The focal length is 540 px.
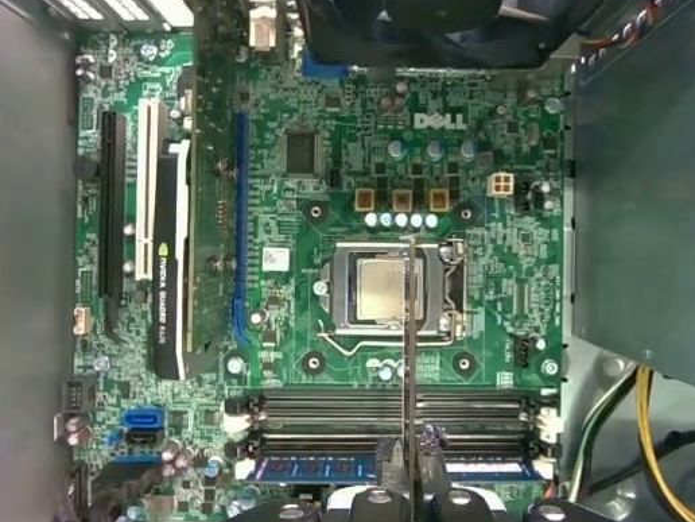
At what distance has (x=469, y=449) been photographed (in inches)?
10.16

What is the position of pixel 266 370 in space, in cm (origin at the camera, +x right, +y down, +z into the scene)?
(-4.0, 5.4, 26.9)

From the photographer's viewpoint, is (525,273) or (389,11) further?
(525,273)

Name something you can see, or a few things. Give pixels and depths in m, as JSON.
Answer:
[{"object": "shiny chip", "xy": [380, 287], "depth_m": 0.262}, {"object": "green board", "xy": [486, 192], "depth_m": 0.264}]

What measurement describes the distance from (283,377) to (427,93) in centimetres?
16.0

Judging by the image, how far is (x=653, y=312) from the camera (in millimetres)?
195

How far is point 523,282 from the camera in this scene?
0.266 meters

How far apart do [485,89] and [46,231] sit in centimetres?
22.2

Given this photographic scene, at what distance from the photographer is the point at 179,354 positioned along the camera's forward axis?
0.200 meters

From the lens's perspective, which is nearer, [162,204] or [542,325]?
[162,204]

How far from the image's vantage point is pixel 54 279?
26.1 centimetres

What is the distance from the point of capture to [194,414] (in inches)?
10.66

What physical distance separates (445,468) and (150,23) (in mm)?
244

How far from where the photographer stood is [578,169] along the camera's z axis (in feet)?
0.877

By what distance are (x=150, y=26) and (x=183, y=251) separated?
134mm

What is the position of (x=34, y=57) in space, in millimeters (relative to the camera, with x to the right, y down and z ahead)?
(-140, -91, 243)

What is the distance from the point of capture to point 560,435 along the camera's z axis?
27.3cm
